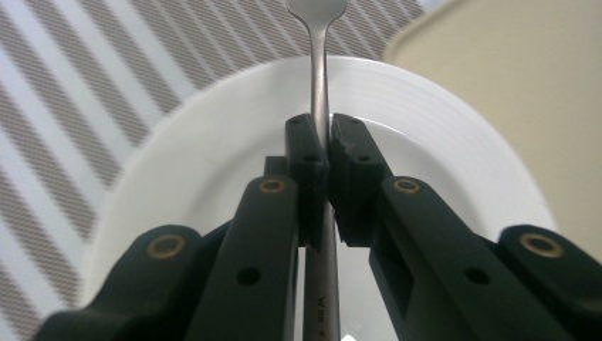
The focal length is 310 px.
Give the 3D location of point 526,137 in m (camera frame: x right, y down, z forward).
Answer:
(0.141, -0.021, 0.192)

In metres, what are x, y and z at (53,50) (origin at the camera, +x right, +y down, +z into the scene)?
(-0.133, -0.064, 0.164)

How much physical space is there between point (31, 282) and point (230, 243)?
144 millimetres

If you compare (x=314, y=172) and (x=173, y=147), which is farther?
(x=173, y=147)

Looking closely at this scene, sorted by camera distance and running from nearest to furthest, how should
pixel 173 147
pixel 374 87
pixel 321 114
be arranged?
pixel 321 114, pixel 173 147, pixel 374 87

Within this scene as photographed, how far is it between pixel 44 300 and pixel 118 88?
109mm

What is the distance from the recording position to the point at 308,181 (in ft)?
0.279

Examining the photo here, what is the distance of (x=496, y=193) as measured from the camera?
0.512 feet

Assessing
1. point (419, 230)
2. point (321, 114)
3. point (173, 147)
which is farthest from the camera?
point (173, 147)

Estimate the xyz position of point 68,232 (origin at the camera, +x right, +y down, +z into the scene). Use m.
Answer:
(-0.114, 0.030, 0.149)

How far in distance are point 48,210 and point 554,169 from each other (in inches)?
11.27

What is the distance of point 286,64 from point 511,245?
116mm

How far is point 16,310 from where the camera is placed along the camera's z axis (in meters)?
0.141

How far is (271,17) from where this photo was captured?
0.185 m

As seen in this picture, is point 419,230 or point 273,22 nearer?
point 419,230

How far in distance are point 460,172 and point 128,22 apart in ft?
0.651

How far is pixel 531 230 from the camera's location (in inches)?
2.60

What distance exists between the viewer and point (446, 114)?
15.7 centimetres

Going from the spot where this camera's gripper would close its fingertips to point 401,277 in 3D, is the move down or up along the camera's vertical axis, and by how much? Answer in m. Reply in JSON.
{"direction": "down", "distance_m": 0.030}

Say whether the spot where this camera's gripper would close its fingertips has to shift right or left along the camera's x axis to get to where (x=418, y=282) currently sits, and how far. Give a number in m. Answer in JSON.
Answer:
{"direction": "right", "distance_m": 0.019}

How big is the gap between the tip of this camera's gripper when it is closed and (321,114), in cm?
1.7

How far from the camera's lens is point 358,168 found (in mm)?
83

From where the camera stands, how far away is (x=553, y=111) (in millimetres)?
199

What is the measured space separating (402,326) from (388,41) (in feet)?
0.564

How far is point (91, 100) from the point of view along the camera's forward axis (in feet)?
0.531

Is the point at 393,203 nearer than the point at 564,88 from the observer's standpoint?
Yes

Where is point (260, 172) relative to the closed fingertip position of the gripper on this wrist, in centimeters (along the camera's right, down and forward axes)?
(-2.5, 0.6, 4.7)
